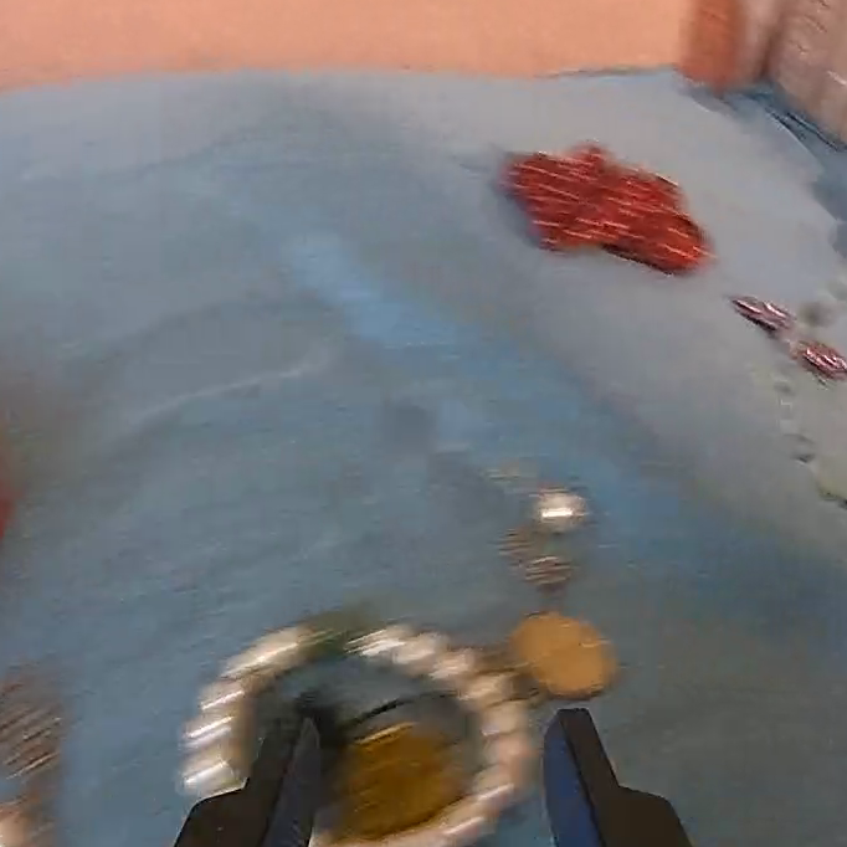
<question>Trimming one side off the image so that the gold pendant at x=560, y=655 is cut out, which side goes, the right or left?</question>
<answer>right</answer>
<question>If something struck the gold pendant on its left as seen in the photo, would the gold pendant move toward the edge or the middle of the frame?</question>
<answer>the edge</answer>
